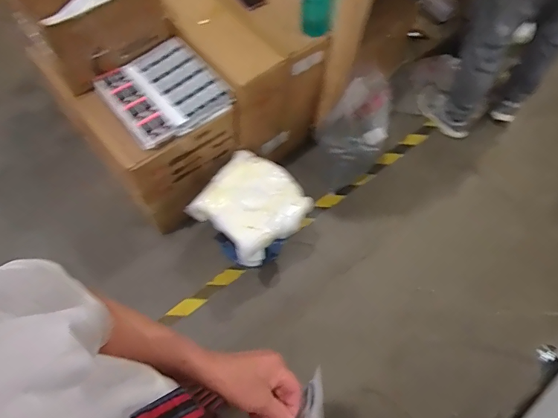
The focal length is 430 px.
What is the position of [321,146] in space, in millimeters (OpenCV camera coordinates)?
(159, -231, 1585)

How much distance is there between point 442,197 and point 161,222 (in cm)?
106.7

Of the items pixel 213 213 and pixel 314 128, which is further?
pixel 314 128

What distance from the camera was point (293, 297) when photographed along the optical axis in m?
1.428

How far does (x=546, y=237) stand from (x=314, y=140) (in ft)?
4.467

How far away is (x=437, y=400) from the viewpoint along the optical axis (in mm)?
1272

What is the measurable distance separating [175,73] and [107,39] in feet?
0.635

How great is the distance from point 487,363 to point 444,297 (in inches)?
9.06

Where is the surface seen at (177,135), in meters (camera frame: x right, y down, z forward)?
(-0.274, -0.197, 1.148)

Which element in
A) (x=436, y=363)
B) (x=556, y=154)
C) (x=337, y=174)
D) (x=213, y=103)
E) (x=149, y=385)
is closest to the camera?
(x=149, y=385)

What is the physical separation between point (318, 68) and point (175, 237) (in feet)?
2.460

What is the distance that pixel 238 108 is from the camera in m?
1.240

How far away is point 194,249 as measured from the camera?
148.6cm

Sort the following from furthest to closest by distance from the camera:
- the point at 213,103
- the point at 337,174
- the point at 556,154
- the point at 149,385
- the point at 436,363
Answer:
the point at 556,154 > the point at 337,174 > the point at 436,363 > the point at 213,103 > the point at 149,385

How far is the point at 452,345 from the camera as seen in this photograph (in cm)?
134.2

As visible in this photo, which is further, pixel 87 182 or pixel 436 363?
pixel 87 182

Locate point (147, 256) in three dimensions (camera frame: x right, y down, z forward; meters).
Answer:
(-0.456, 0.167, 1.478)

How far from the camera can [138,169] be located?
1126 millimetres

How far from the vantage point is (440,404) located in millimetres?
1267

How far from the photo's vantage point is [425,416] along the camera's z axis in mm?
1246

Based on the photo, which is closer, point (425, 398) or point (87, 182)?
point (425, 398)

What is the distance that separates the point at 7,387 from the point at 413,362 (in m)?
1.308

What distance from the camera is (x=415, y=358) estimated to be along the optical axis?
1322 millimetres
